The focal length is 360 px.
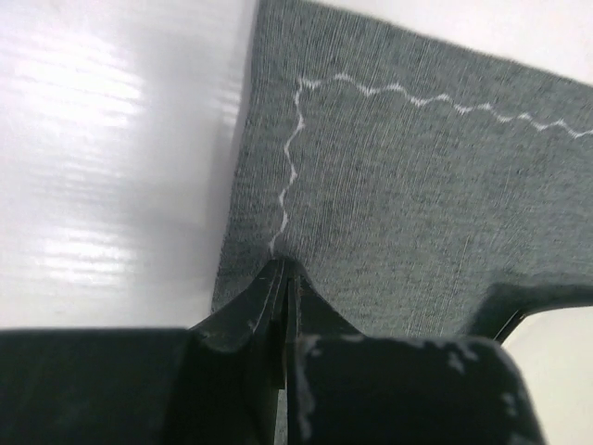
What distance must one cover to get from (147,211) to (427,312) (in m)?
0.145

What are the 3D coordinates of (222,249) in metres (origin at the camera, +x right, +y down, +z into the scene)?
(-0.031, 0.009, 0.144)

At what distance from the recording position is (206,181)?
13.6 cm

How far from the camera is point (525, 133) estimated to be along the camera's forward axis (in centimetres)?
17.3

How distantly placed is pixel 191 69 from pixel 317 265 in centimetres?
9.1

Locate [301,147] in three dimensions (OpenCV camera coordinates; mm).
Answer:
(0, -30, 138)

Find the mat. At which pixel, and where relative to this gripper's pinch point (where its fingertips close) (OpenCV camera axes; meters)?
(389, 195), offset (0.043, -0.030, 0.009)

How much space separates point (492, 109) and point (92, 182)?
0.546 ft

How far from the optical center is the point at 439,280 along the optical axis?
0.187 meters

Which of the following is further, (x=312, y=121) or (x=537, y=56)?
(x=537, y=56)

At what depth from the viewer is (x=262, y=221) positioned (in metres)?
0.145

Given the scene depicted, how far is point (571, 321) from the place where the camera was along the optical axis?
0.227 m

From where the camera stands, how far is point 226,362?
0.044 metres

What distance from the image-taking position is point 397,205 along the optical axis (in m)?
0.161

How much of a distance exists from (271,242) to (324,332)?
0.076 m

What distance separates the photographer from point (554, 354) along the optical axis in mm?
239

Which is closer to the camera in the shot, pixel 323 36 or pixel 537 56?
pixel 323 36

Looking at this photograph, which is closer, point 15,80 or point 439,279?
point 15,80
